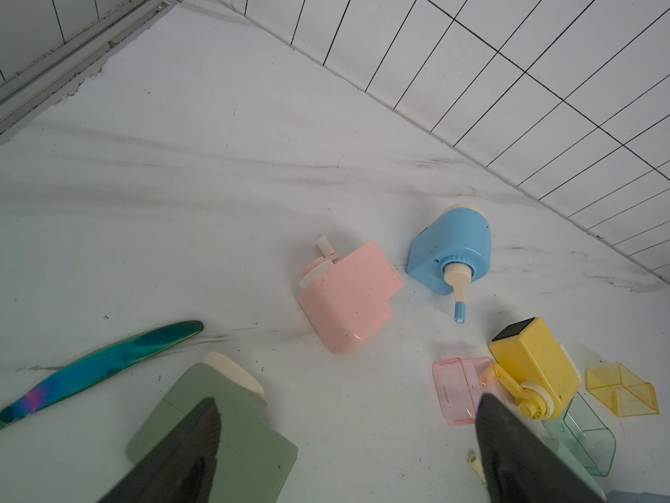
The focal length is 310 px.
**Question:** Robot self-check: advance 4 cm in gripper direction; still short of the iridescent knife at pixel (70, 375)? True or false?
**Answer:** true

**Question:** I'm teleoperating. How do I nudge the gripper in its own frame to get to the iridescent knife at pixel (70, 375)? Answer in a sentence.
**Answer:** It's 16.7 cm left, 7.4 cm down and 7.4 cm forward.

